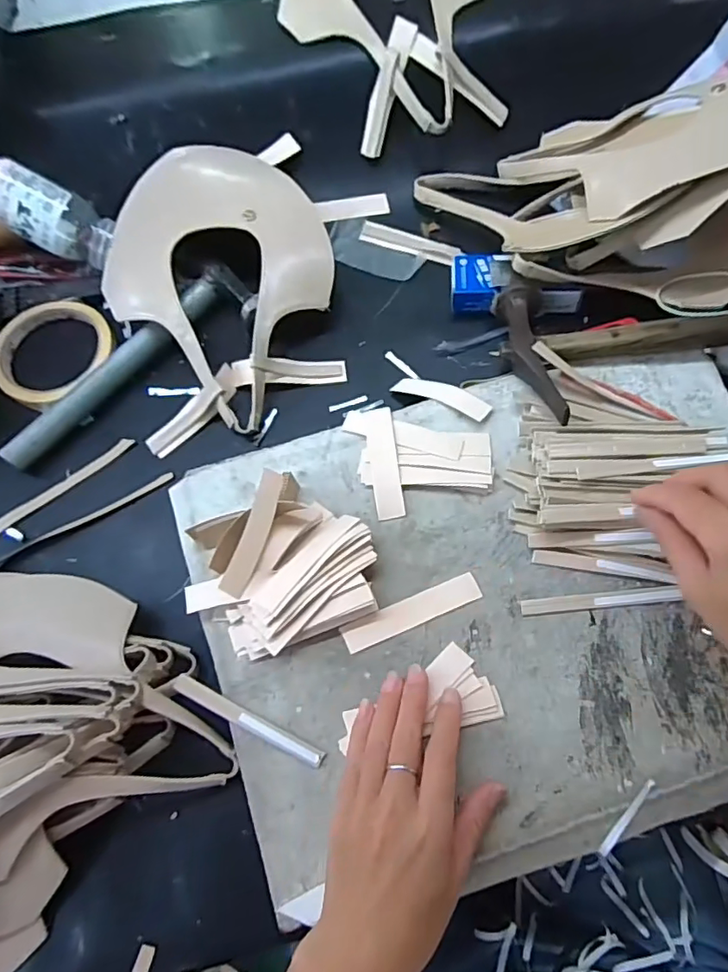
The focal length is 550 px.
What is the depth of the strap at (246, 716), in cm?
33.6
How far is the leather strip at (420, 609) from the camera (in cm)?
35.8
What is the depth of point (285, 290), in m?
0.411
